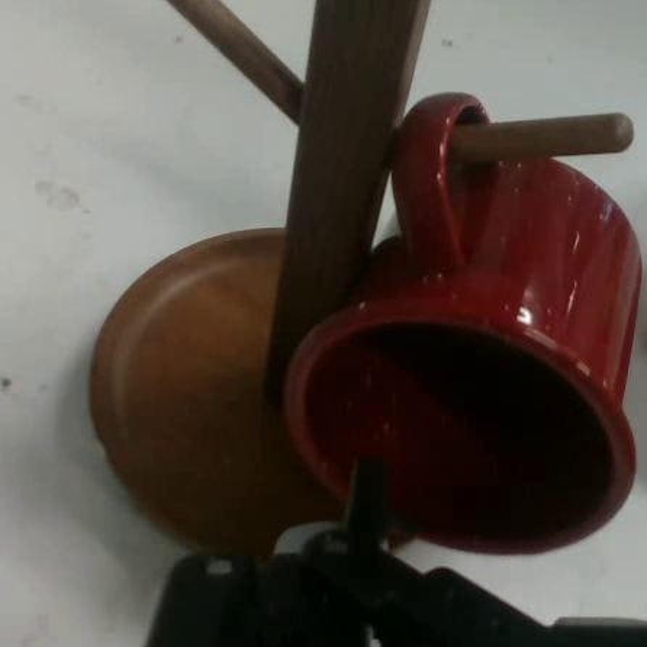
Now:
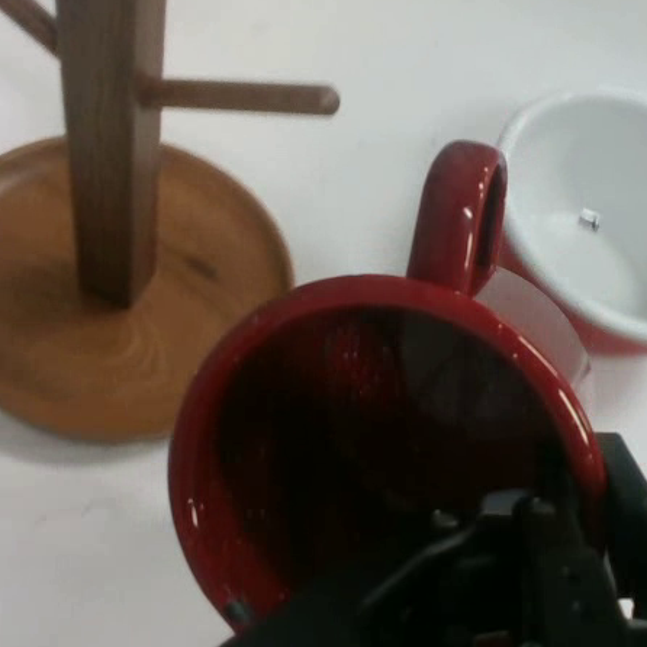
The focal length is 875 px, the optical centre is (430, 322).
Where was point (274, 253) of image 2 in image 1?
hidden
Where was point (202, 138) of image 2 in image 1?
hidden
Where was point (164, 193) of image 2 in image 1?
hidden
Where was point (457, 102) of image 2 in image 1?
[623, 186]
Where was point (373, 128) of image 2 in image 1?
hidden
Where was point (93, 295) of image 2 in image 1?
[277, 400]
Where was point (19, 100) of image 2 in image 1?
[183, 202]
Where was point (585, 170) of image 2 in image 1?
out of view
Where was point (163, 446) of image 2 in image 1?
hidden
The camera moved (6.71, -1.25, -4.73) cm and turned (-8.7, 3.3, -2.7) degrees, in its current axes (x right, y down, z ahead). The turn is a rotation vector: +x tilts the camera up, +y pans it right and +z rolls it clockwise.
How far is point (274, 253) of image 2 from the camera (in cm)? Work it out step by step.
Match in image 1: hidden, so can't triangulate
Depth by eye ~ 42.2 cm
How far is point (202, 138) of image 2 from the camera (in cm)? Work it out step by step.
Match in image 1: hidden, so can't triangulate
Depth by eye ~ 44.7 cm
